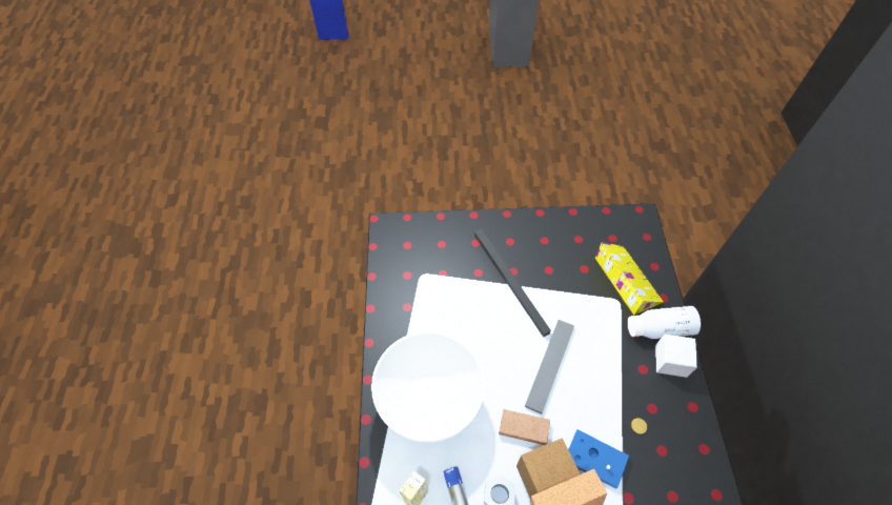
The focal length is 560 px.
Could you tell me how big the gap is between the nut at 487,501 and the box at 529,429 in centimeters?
5.6 centimetres.
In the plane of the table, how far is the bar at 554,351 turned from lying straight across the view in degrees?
65 degrees.
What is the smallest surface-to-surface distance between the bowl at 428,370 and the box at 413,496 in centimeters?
4.0 centimetres.
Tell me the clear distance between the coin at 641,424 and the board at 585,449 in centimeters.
3.7 centimetres.
